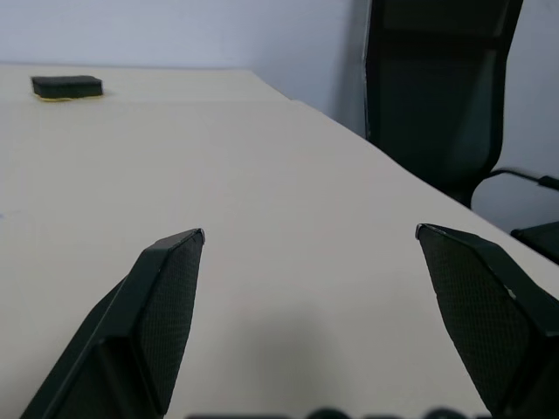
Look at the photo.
Find the real distance, not the image one, between the surface at (494,22) and the surface at (556,305). Reply in plain English.
Answer: The vector from the surface at (494,22) to the surface at (556,305) has a length of 100.5 cm.
What depth would a depth sensor at the camera report for the surface at (479,343)? Reply in plain English.
Answer: The z-distance from the camera to the surface at (479,343) is 7.3 cm.
Nearer to camera: the surface at (503,75), or the surface at (556,305)? Reply in plain English.
Answer: Depth-wise, of the surface at (503,75) and the surface at (556,305), the nearer is the surface at (556,305).
depth of the surface at (156,310)
Reply in plain English.
Answer: Along the camera's viewing axis, the surface at (156,310) is 6.8 cm out.
Estimate the distance between the camera and the surface at (394,174). Reply in plain English.
Answer: Seen from the camera, the surface at (394,174) lies at a depth of 37.3 cm.
From the surface at (249,69), how far is the surface at (503,75)? Reply in plain English.
Answer: The surface at (249,69) and the surface at (503,75) sit about 63.1 cm from each other.
